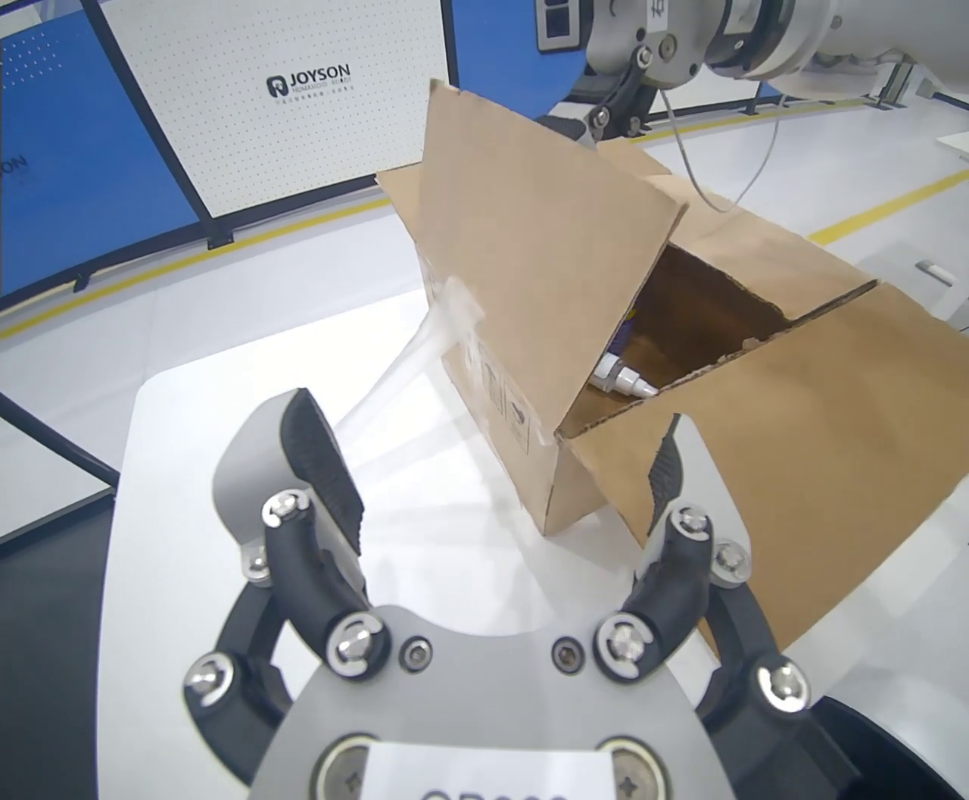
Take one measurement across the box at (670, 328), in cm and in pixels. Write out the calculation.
Physical size ≈ 34.2 cm
Endpoints: (559, 530), (736, 209)
Apparent size = √((736 - 559)² + (530 - 209)²) = 367 px
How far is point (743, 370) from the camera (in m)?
0.208
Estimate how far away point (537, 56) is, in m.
2.053
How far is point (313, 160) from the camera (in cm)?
190.8
